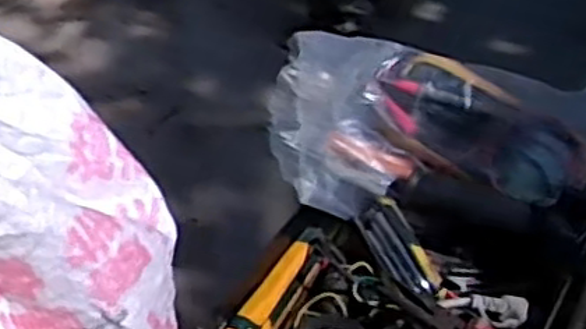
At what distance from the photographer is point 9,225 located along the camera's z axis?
481mm

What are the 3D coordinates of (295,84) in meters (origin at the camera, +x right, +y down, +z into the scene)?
(0.002, -0.067, 0.730)

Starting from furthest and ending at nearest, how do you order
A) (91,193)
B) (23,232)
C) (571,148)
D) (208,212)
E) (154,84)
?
(154,84), (208,212), (571,148), (91,193), (23,232)

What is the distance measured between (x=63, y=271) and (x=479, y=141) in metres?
0.36

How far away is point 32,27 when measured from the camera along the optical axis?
242.0 centimetres

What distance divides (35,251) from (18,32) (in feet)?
6.71

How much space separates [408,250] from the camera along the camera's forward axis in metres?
0.65

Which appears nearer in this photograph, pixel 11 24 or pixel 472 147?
pixel 472 147

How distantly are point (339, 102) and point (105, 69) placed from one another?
169.9 cm

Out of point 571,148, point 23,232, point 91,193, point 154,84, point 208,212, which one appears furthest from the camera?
point 154,84

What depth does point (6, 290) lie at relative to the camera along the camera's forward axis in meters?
0.52

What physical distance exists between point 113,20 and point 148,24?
113 millimetres

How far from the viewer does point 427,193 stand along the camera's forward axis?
0.75m

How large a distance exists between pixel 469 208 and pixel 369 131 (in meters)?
0.10

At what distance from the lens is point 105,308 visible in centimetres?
52.9

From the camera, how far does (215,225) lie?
1.74m

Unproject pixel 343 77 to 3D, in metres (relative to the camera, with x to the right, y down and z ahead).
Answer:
(0.042, -0.073, 0.727)

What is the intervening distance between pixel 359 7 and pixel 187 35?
511 mm

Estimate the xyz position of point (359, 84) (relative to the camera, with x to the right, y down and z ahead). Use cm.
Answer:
(5.5, -6.6, 72.1)

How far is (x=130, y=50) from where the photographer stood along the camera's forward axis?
7.846 feet

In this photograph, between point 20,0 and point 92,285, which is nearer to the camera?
point 92,285

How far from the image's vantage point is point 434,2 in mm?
2317

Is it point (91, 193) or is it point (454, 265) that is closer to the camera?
point (91, 193)
